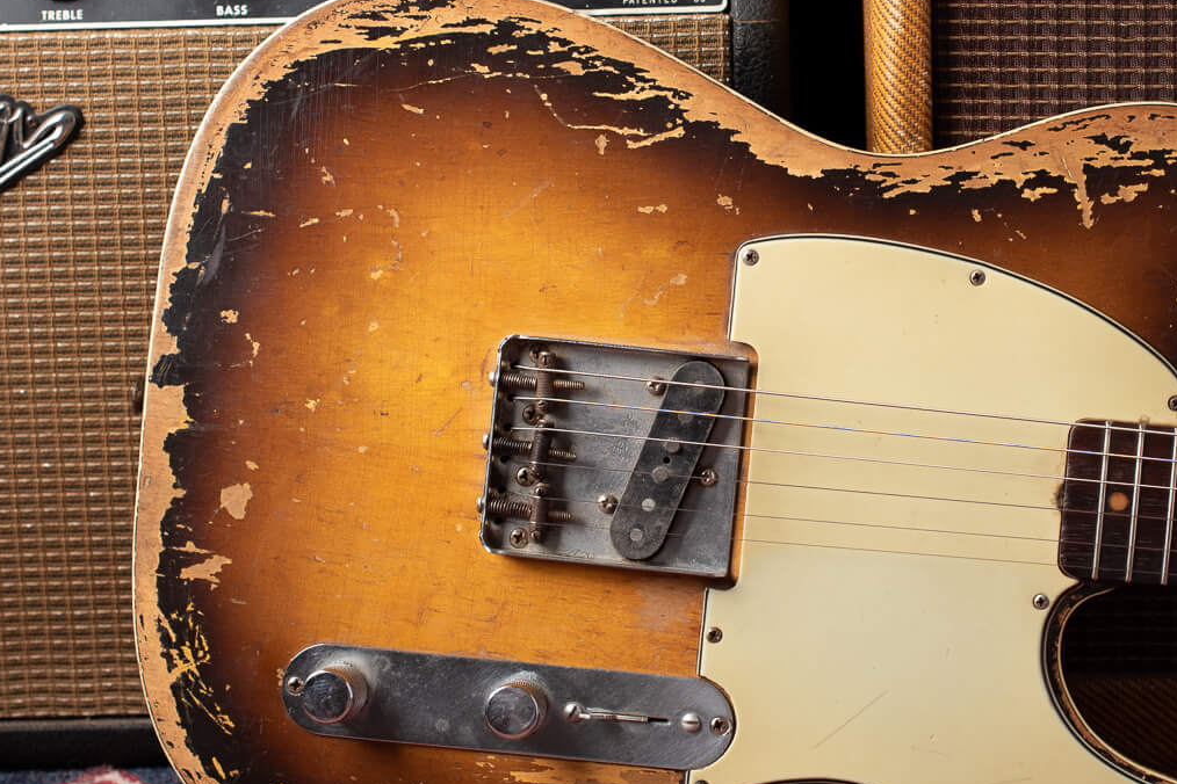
Depth reading at the fret wire at 1169,513?
32.2 in.
Could you estimate how far the guitar string at 1149,427 is from the camera?
32.4 in.
What's the guitar control plate at 504,708's width?
1.2 in.
distance camera the guitar control plate at 504,708
32.6 in.
How long would the fret wire at 1169,513 be if I held it up to a ruler?
2.1 in.
I'm curious how long the guitar control plate at 504,708 is.
6.3 in.
